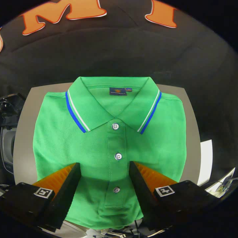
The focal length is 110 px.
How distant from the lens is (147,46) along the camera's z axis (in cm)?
40.4

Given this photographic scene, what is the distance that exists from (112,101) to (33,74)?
68.8 centimetres

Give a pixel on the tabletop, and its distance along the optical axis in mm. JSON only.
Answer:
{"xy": [24, 148], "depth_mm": 149}

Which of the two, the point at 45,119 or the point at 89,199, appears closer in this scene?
the point at 89,199

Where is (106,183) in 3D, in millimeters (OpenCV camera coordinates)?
(-14, 99, 120)

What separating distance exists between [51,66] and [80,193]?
2.234ft

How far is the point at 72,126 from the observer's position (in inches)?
6.10

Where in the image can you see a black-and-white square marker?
(42,192)

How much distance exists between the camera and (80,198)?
101mm

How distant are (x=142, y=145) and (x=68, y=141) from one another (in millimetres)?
109

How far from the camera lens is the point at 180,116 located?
192 mm

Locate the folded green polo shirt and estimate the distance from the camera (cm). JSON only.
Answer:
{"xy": [108, 145], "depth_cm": 14.4}

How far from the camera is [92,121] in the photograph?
0.16m

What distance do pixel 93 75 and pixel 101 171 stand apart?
2.073 ft

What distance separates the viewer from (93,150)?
14.1 cm

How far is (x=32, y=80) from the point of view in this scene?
538 millimetres

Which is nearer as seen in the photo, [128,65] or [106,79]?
[106,79]

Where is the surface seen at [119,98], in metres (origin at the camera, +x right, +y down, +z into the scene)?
(0.002, -0.040, 0.185)

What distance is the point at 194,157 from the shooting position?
0.606 feet

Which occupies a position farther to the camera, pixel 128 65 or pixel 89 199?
pixel 128 65
